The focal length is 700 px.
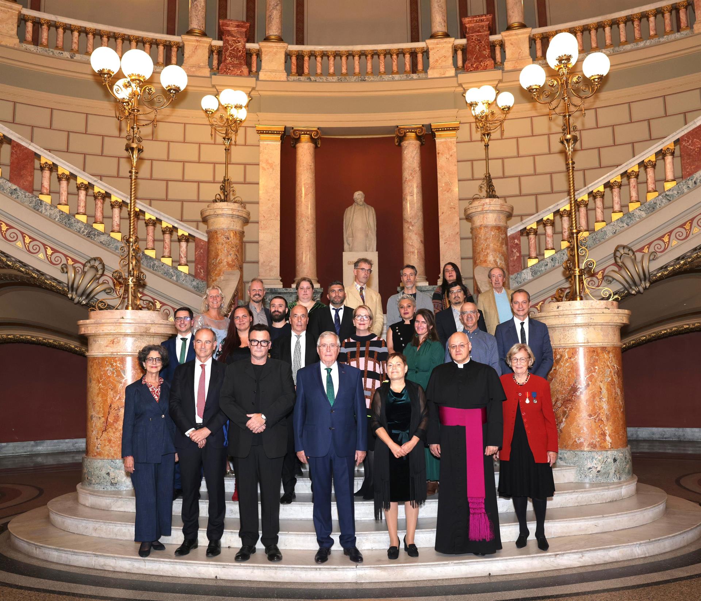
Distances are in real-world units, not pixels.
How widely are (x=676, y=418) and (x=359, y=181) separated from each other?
6435mm

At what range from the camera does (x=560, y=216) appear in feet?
28.1

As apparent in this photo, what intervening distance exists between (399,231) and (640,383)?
464 centimetres

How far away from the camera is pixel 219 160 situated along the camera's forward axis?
39.0ft

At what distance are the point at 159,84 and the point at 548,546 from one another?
9698 millimetres

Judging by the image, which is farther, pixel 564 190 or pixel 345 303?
pixel 564 190

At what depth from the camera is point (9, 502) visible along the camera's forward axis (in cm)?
643

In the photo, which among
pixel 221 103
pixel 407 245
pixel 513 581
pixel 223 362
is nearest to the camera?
pixel 513 581

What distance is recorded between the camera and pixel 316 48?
11883mm

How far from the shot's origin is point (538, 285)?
8250mm

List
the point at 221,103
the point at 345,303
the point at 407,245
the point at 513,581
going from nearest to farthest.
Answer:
the point at 513,581, the point at 345,303, the point at 221,103, the point at 407,245

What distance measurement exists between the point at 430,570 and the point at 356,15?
36.2 feet

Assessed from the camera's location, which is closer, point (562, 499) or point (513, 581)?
point (513, 581)

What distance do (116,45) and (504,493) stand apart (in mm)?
9761

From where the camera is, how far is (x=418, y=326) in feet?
16.1

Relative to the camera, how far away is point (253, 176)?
1185 centimetres

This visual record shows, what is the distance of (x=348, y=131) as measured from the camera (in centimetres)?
1216

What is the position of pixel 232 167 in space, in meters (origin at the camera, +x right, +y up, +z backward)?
(-2.00, 2.26, -11.83)

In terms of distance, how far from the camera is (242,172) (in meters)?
11.8

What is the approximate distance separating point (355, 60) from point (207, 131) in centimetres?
281

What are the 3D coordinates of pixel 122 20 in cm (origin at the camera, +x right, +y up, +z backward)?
(-396, 487, -1213)

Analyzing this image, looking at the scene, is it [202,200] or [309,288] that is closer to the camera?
[309,288]

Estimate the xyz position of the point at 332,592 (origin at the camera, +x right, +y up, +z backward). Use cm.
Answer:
(-10, -163, -388)
